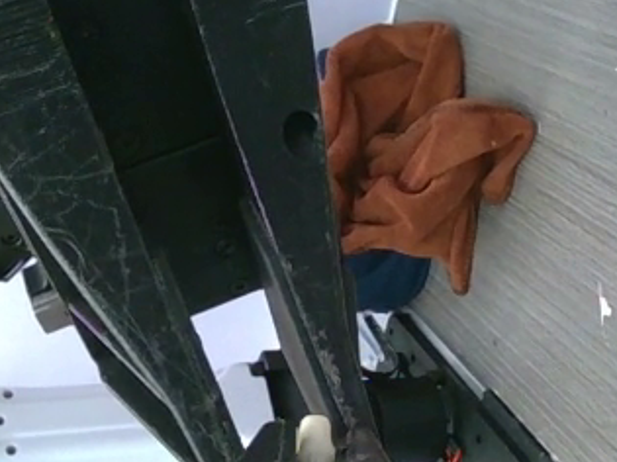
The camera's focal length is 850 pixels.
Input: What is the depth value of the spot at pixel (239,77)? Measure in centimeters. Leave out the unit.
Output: 15.9
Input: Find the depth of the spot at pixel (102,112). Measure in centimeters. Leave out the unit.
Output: 17.1
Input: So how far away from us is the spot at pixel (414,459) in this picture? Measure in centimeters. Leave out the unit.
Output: 56.9
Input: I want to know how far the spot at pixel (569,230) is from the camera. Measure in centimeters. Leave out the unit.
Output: 48.9
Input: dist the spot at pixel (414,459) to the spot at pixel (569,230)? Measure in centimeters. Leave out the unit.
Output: 19.3
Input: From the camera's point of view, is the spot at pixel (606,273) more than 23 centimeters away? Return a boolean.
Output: True
